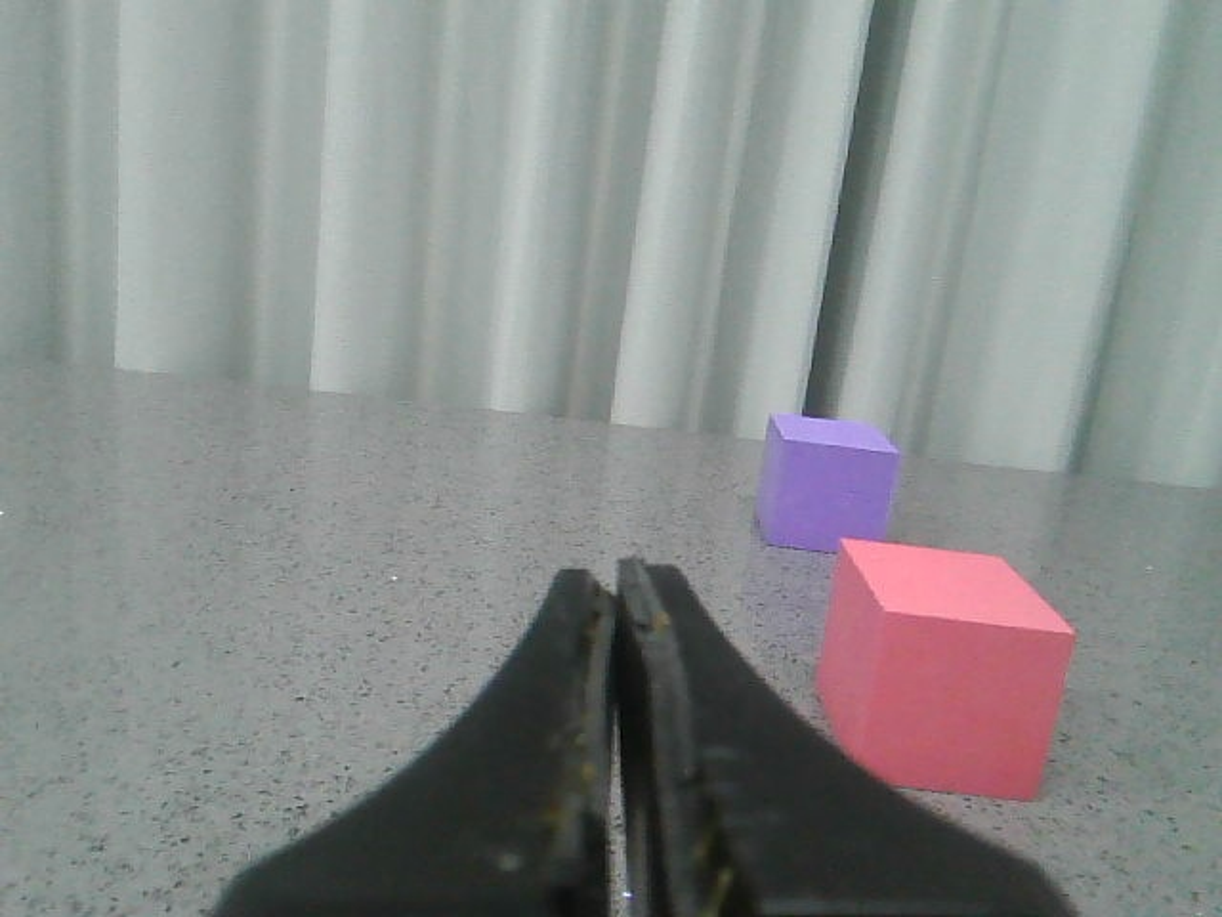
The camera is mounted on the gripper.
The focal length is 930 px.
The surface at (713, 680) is 13.5cm above the table.
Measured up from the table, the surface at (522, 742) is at 13.4cm.
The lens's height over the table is 17.8cm.
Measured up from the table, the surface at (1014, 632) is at 5.8cm.
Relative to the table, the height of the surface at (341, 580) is 0.0cm.
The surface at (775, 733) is 13.6cm above the table.
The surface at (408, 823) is 13.5cm above the table.
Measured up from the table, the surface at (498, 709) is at 13.2cm.
